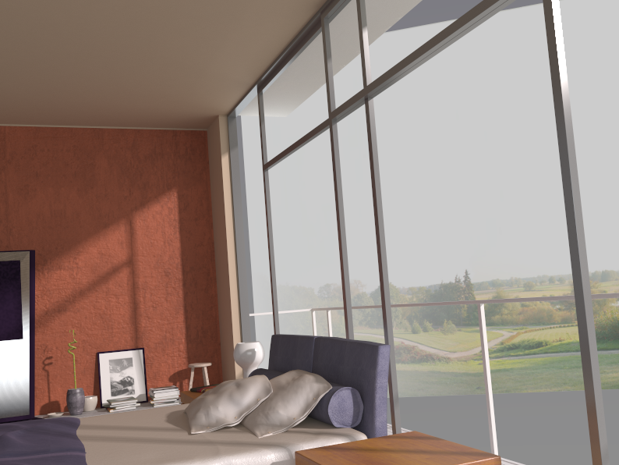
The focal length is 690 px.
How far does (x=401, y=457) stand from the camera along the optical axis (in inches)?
99.8

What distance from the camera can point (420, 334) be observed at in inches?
915

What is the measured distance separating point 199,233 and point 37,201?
165 centimetres

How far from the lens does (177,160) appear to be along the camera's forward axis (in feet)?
25.0

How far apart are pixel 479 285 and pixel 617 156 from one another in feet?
19.7

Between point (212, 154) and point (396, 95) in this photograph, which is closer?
point (212, 154)

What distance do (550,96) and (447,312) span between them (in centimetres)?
790

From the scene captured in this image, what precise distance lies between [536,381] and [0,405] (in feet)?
61.8

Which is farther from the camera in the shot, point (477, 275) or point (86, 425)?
point (477, 275)

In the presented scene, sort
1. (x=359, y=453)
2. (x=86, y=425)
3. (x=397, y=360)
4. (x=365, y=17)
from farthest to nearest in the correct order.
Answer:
(x=397, y=360) → (x=365, y=17) → (x=86, y=425) → (x=359, y=453)

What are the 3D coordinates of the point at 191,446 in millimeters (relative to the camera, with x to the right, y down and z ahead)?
(-521, 946, 3076)

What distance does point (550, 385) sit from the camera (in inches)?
857

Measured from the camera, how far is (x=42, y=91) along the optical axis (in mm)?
6152

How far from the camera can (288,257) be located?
25003mm

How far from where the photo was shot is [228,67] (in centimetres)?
583

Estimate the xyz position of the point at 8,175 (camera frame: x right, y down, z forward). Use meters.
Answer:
(-2.98, -0.56, 7.03)

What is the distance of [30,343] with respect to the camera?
256 inches

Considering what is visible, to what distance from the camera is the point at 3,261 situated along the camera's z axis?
6551 millimetres

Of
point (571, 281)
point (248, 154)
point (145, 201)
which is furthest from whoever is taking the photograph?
point (248, 154)

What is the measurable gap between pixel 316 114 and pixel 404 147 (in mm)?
3490

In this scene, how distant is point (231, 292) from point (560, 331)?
17.3m

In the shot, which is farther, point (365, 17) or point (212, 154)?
point (212, 154)

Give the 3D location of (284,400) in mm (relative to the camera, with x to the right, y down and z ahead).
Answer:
(-118, 813, 3350)
